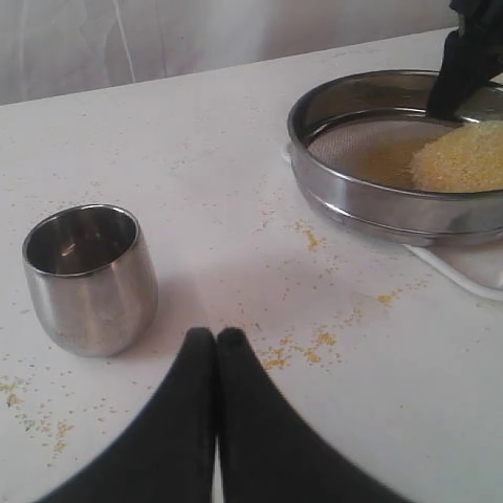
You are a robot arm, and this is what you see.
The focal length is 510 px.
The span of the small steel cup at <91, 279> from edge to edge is 6.9cm.
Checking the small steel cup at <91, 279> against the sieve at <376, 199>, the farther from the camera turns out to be the sieve.
